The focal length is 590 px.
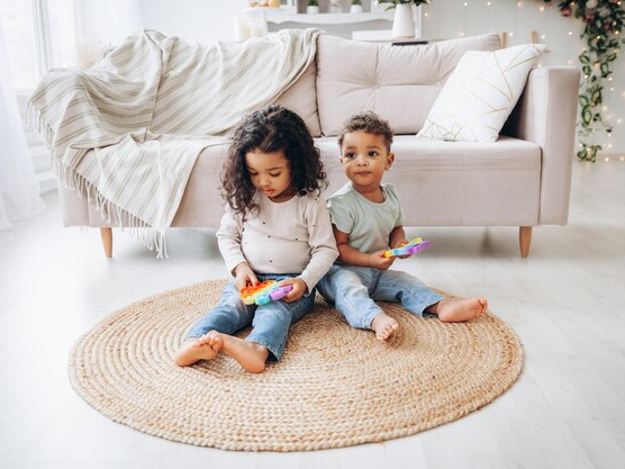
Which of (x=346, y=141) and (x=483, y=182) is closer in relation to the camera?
(x=346, y=141)

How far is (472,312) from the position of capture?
1.39 m

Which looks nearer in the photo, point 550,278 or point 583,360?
point 583,360

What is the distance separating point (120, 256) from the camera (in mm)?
2087

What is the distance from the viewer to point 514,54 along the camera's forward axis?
2.09m

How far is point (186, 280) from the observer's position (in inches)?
71.4

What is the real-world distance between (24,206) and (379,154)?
1.89 meters

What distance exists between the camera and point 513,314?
1486 millimetres

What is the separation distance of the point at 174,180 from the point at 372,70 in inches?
40.9

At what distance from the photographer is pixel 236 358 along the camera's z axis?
1156 millimetres

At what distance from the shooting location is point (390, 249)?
1.64 metres

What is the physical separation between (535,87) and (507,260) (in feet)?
1.95

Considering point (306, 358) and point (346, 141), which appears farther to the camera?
point (346, 141)

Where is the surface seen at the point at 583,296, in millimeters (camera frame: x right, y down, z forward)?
(749, 170, 1610)

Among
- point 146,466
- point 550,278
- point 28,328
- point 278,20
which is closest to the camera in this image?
point 146,466

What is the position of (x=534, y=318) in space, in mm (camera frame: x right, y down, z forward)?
(552, 209, 1453)

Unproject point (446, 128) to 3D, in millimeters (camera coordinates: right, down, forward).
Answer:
(495, -390, 2160)

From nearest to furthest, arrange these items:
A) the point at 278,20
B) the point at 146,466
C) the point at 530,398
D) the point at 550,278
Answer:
the point at 146,466 → the point at 530,398 → the point at 550,278 → the point at 278,20

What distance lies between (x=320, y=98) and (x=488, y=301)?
125 centimetres

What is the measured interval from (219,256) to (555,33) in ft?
12.6

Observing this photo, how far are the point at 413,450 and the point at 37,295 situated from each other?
1.22 metres

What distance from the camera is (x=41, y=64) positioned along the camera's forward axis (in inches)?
139

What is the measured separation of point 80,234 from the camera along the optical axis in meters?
2.41
